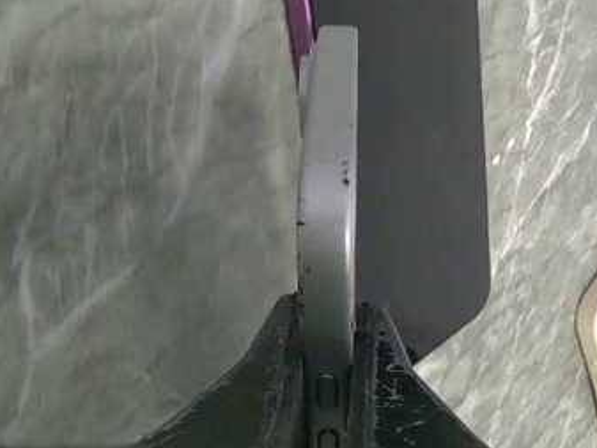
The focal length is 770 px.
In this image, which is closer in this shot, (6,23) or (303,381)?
(303,381)

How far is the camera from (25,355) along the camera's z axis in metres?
0.173

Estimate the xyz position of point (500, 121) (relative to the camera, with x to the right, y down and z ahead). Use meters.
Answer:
(0.075, -0.038, 0.279)

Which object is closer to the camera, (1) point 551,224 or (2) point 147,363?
(2) point 147,363

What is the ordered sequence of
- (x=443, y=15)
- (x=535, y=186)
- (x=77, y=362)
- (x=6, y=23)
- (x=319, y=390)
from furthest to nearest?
(x=535, y=186) > (x=443, y=15) > (x=77, y=362) > (x=6, y=23) > (x=319, y=390)

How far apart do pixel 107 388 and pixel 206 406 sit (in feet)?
0.335

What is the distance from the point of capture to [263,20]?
196mm

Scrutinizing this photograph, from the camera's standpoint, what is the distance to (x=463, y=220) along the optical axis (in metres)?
0.259

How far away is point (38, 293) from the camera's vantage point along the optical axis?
0.563 ft

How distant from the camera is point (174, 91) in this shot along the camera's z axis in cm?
18.3

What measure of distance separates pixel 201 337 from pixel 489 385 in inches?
6.18

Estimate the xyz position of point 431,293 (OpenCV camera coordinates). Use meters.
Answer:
(0.046, 0.023, 0.257)

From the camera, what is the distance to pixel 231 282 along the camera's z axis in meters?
0.207

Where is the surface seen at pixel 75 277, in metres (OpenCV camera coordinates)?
(-0.049, 0.012, 0.177)

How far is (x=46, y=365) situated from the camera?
17.7 cm

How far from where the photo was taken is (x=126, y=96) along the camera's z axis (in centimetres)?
17.6

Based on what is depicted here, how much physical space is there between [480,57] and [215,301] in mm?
130

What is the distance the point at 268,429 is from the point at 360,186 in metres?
0.141

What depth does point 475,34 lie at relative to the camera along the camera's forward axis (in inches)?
9.41

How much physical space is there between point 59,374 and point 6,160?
5.1 centimetres

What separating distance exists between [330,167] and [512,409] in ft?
0.861

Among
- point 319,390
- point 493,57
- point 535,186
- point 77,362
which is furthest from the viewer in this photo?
point 535,186
